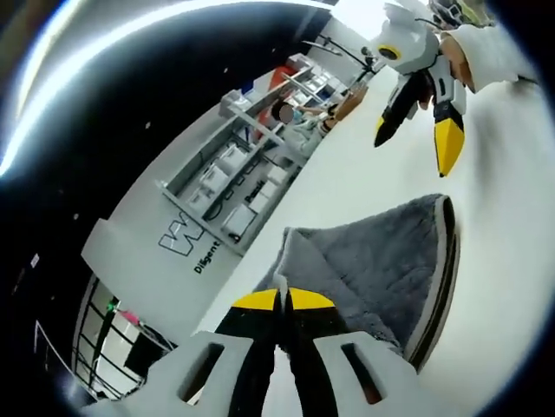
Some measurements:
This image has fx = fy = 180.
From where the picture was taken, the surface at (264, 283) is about 35.4 centimeters away.
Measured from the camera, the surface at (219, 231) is 253.7 centimeters away.
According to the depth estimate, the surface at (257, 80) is 367.2 centimeters from the camera.
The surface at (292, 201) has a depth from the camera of 81.6 centimeters.
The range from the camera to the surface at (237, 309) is 7.8 centimeters.
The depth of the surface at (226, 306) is 58.9 centimeters.
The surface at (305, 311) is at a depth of 7.8 centimeters.
